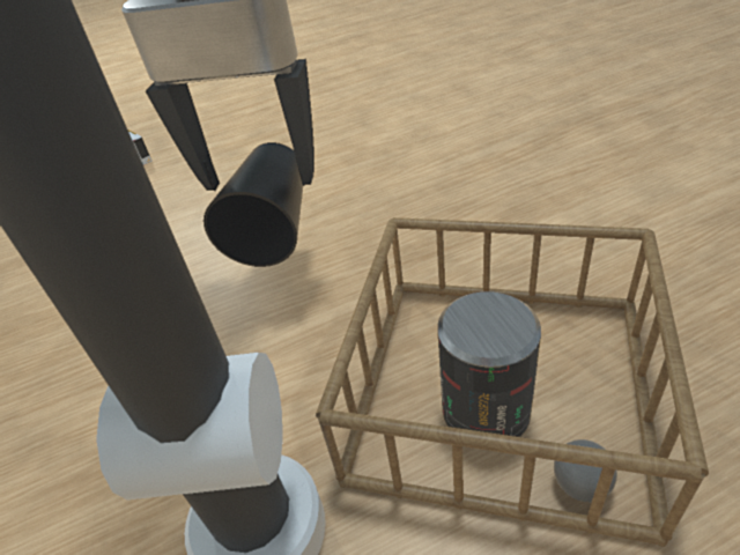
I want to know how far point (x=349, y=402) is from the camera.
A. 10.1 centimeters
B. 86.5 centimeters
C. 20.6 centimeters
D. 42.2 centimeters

D

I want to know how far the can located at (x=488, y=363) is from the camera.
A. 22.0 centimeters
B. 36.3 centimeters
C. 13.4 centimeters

B

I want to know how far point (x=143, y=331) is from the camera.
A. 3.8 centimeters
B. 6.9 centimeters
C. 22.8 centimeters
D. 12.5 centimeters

C

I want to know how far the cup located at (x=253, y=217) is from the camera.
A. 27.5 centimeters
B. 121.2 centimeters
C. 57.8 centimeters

C

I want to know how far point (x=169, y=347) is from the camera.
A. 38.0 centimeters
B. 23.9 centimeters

B

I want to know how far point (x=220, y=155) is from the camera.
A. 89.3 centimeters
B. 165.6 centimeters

A

